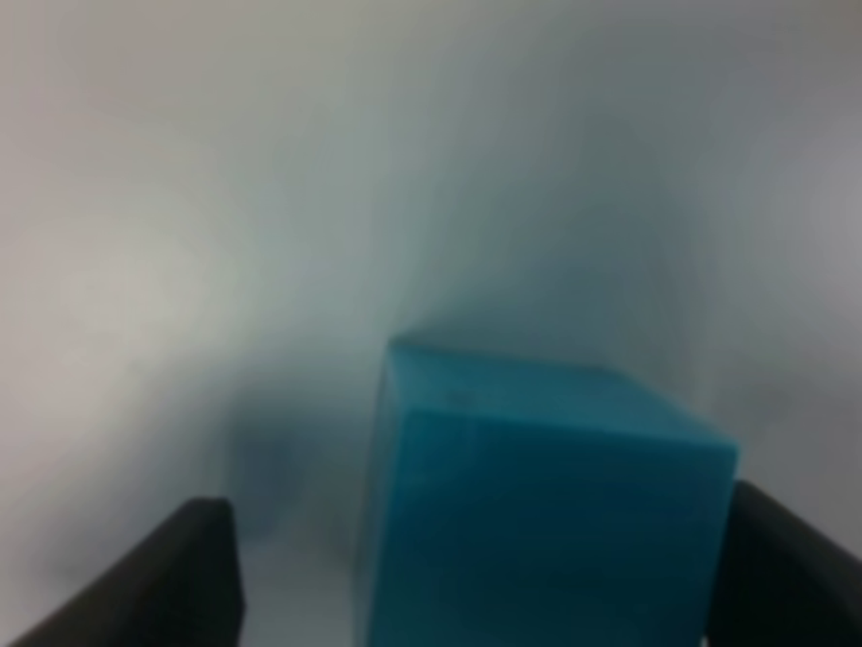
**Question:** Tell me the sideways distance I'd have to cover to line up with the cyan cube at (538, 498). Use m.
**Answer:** 0.008 metres right

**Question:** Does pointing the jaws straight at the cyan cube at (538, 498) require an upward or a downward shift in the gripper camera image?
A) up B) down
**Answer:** A

